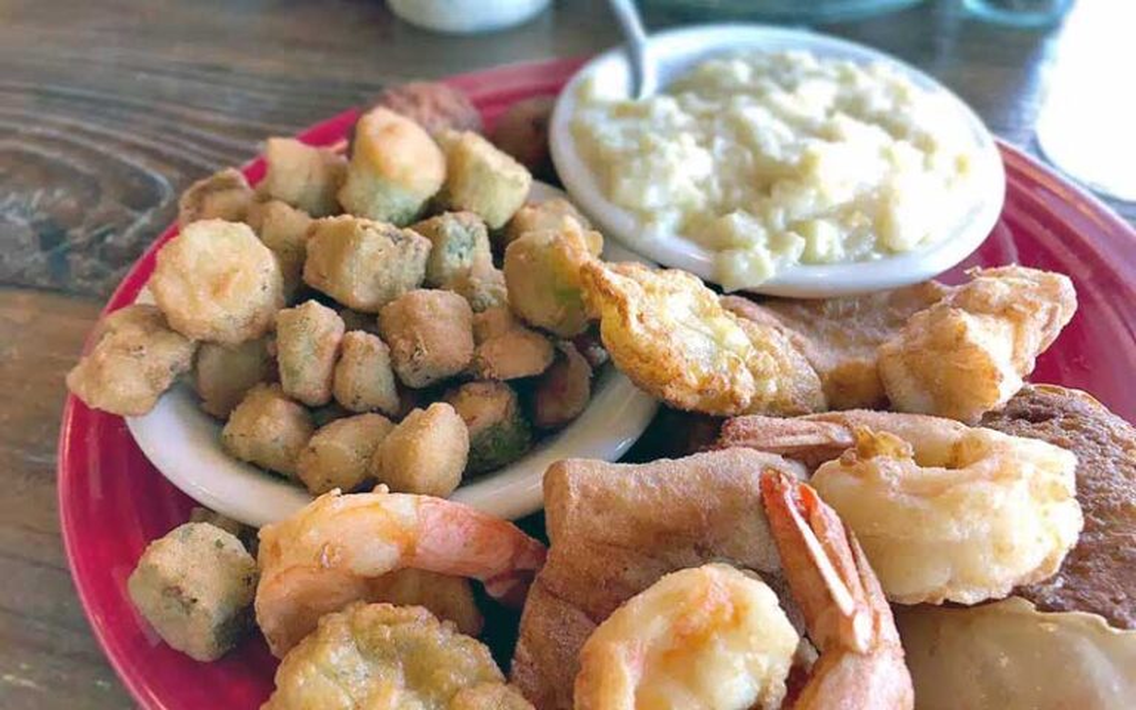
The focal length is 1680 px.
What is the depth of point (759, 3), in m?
0.607
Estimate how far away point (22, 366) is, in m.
0.470
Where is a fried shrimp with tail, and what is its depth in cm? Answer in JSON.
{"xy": [377, 548], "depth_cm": 34.0}
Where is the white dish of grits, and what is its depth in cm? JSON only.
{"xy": [781, 163], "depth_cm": 44.7}
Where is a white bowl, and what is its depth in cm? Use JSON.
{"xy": [281, 499], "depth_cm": 38.1}
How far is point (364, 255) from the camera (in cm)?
39.3
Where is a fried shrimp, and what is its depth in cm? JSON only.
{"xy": [935, 497], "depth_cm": 33.2}
